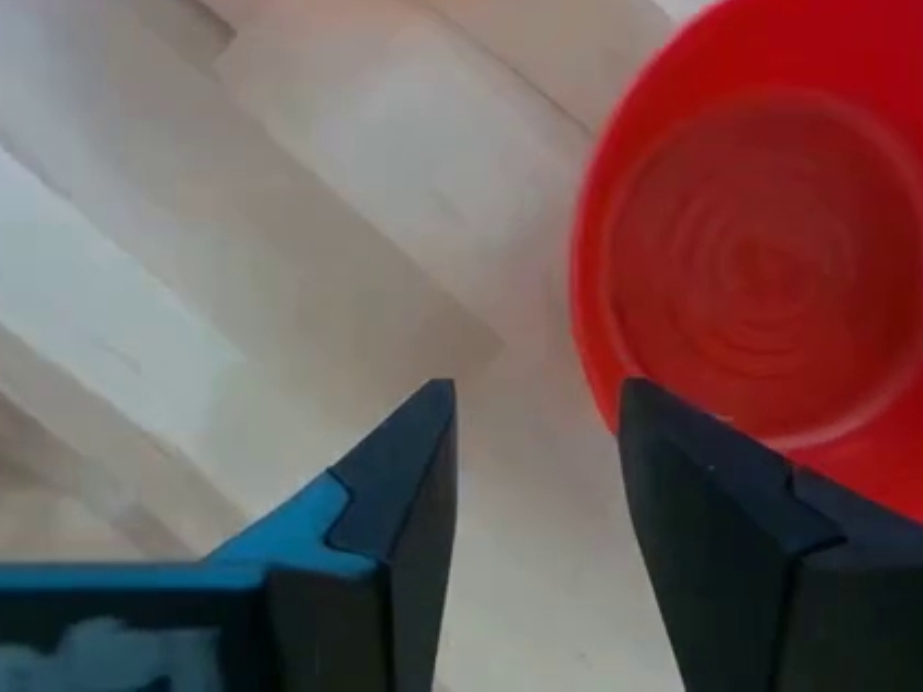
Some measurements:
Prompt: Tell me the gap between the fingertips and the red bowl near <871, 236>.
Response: About 116 mm

